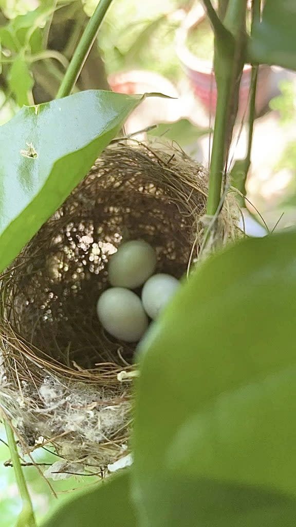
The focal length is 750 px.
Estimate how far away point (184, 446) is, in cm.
19.3
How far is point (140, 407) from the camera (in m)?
0.19
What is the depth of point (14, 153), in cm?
26.8
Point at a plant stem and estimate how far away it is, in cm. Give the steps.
Pixel: (218, 149)
Opposite edges: (211, 215), (225, 80)
Apparent span = √((225 − 211)² + (215 − 80)²) = 136 px
Real span ≈ 4.7 cm
Depth = focal length × real span ÷ apparent span = 750 × 4.7 ÷ 136 = 25.9 cm
